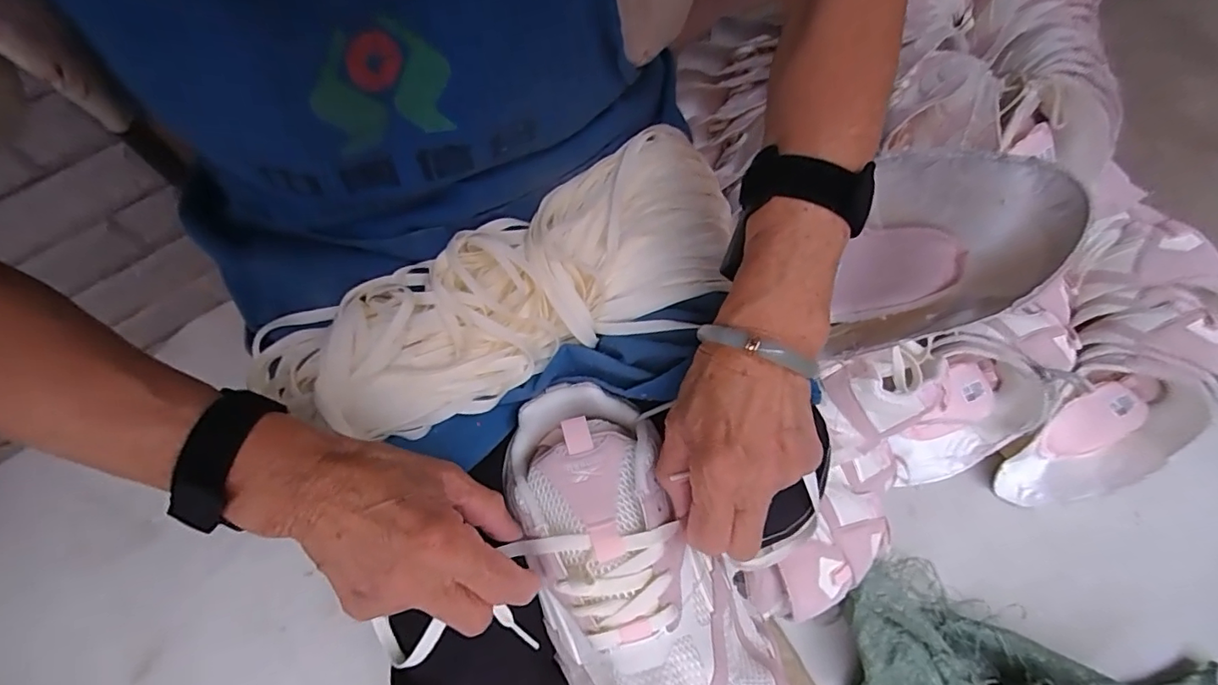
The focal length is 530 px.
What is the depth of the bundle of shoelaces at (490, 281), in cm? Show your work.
Endpoints: (295, 414), (722, 194)
Actual span: about 32.4 cm
Apparent span = sqrt((722 - 295)^2 + (414 - 194)^2) = 480 px
Distance from the camera = focal length * actual span / apparent span = 530 * 32.4 / 480 = 35.8 cm
